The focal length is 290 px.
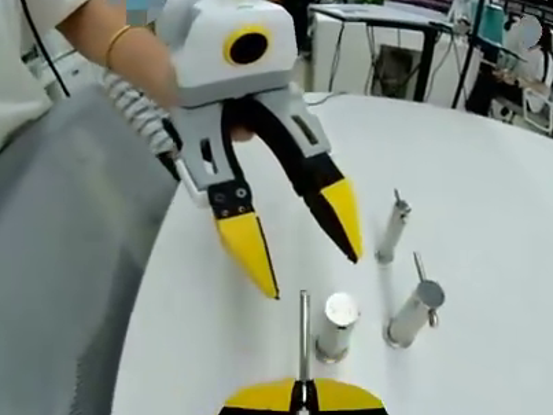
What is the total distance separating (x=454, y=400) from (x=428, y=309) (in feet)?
0.292

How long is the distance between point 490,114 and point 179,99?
8.053ft

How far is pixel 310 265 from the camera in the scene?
0.242 m

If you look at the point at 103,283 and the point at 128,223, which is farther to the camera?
the point at 128,223

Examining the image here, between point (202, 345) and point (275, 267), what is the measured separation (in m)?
0.089

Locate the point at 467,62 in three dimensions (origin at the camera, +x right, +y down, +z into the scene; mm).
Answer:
(1177, -994, 1406)

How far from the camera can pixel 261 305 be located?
0.215m

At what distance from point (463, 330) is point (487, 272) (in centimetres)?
7.7

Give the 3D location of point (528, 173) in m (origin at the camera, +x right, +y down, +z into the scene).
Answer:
(0.425, -0.079, 0.357)

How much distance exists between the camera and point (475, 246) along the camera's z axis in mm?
249

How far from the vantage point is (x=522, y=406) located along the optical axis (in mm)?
125

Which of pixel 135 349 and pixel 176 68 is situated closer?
pixel 176 68

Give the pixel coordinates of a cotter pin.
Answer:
(305,330)

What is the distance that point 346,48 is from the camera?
1.751 m

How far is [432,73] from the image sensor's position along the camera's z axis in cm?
165.5

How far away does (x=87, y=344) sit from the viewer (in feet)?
0.691

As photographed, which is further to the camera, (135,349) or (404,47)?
(404,47)

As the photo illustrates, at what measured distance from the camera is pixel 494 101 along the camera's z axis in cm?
168.1
